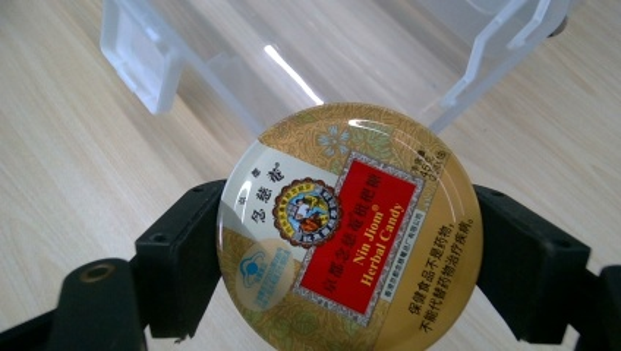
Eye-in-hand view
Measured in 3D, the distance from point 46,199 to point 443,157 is 28 centimetres.
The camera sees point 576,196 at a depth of 25 centimetres.
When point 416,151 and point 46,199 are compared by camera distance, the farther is point 46,199.
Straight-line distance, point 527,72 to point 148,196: 34 centimetres.
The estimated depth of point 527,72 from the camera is 28 centimetres.
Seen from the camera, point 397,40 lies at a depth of 28 centimetres.
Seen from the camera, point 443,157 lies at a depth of 7 centimetres.
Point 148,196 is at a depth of 24 centimetres.
